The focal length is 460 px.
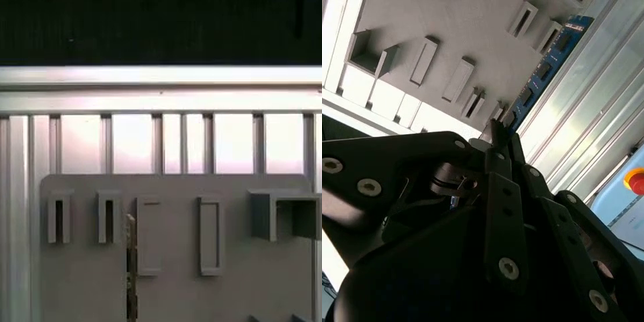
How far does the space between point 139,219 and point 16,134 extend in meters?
0.114

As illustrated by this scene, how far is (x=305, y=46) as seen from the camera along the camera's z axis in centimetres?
125.9

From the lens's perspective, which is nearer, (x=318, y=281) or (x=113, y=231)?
(x=113, y=231)

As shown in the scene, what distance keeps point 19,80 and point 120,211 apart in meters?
0.128

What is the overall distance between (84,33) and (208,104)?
2.902 feet

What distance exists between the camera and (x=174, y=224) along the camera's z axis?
0.352m

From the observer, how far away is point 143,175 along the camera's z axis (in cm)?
35.1

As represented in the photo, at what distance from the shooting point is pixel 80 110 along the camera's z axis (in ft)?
1.166

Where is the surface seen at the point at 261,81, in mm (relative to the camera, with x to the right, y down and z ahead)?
(77, -61, 375)

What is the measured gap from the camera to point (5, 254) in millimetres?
339

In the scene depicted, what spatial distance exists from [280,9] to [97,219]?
1.069 metres

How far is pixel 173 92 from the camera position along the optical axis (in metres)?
0.366

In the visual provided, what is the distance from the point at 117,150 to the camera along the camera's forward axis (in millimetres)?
356

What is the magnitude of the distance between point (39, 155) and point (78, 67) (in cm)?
7.4

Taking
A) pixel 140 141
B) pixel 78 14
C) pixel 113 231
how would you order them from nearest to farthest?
pixel 113 231 → pixel 140 141 → pixel 78 14

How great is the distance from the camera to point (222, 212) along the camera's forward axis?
0.348 meters

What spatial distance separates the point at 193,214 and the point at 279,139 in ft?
0.298

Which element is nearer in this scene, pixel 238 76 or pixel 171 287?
pixel 171 287

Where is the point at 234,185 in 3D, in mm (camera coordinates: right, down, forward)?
(55, 19, 361)

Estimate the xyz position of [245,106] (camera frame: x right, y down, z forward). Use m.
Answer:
(0.065, -0.042, 0.373)

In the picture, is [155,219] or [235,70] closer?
[155,219]

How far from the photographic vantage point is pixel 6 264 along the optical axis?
0.338 m

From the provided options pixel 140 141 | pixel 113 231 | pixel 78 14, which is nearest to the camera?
pixel 113 231
